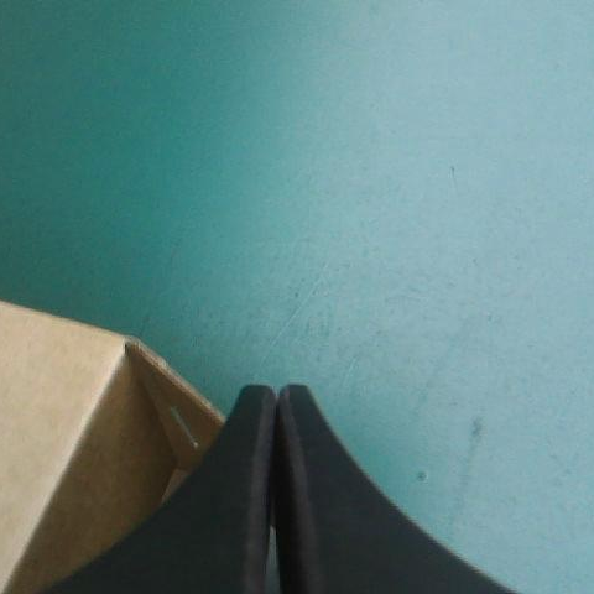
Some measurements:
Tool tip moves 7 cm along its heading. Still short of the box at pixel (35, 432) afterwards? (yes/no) No
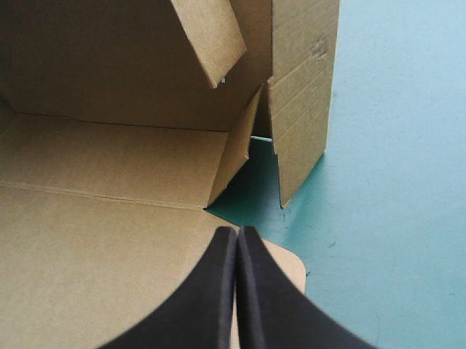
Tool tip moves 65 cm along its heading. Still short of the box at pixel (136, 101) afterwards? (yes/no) No
